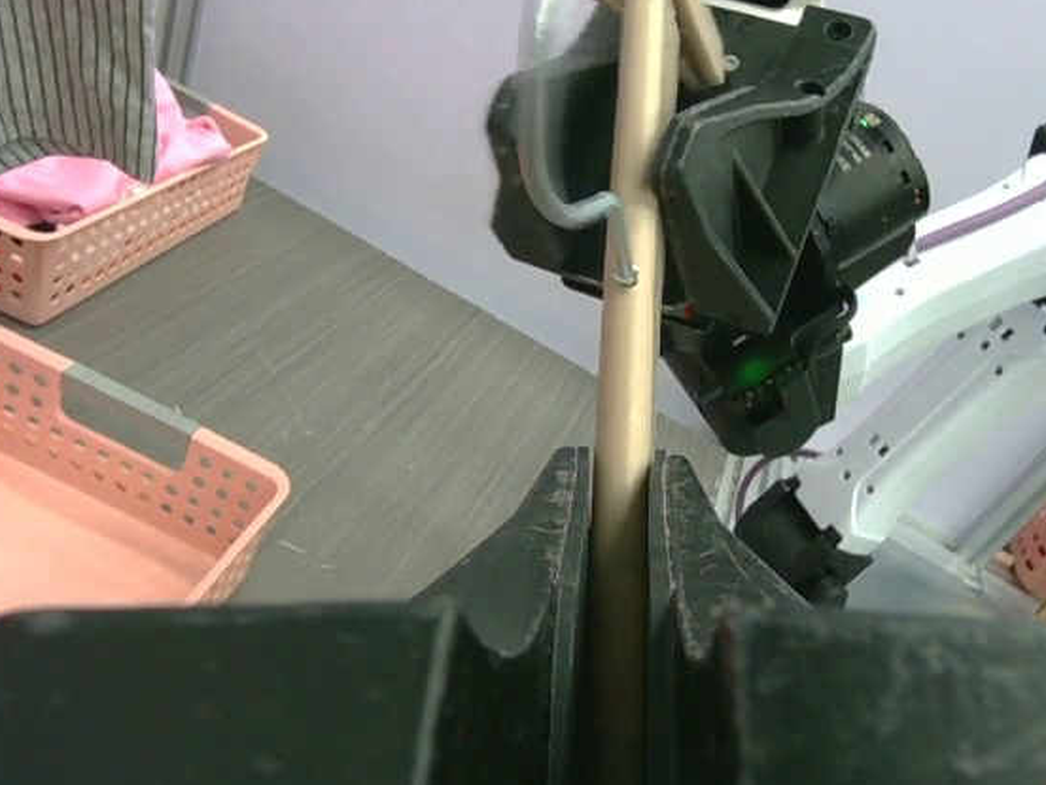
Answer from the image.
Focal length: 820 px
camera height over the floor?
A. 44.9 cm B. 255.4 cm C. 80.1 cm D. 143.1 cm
A
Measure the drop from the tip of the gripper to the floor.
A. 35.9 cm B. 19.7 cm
A
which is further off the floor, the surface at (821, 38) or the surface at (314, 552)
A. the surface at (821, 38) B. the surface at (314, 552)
A
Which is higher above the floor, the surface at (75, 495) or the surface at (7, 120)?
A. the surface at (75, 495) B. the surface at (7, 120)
B
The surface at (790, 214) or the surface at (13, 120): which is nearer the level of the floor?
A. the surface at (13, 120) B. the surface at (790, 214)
A
